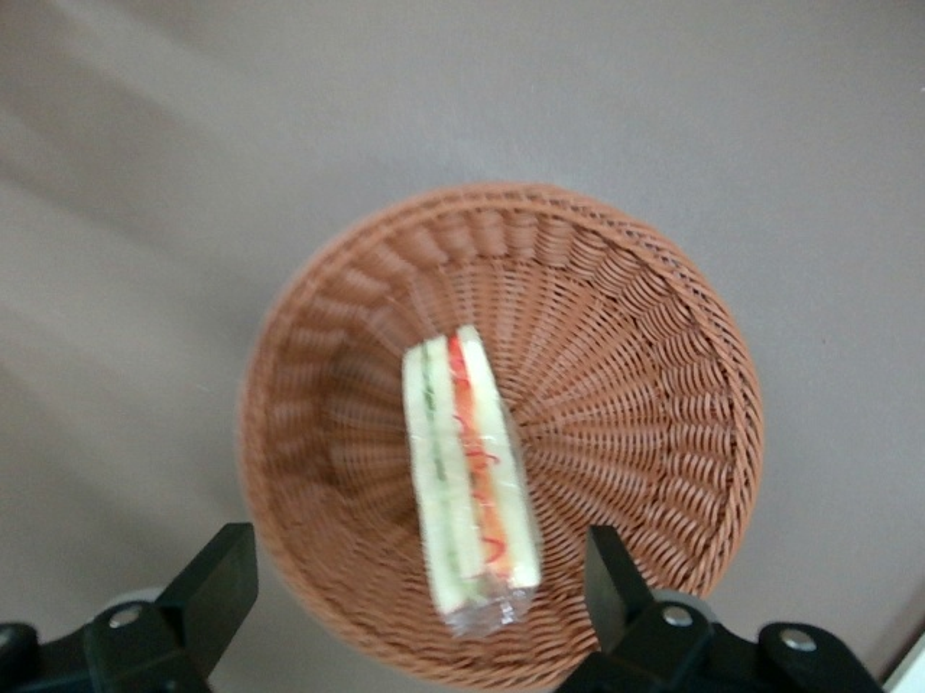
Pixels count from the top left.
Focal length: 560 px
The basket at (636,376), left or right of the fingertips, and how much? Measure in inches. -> The side-to-side move that centers the gripper on the basket at (636,376) is 4.7 in right.
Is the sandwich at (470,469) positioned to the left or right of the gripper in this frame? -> To center on the sandwich at (470,469), the arm must translate right.
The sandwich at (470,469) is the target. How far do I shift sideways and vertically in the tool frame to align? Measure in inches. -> To center the sandwich at (470,469) on the tool axis, the gripper moves 0.6 in right and 0.9 in down.
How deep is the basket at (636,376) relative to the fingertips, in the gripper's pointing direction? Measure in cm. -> Counting only the direction the gripper points, the basket at (636,376) is ahead of the jaw tips by 18.6 cm.
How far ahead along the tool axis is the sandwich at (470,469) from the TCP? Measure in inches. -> The approach-axis offset between the TCP and the sandwich at (470,469) is 4.3 in.
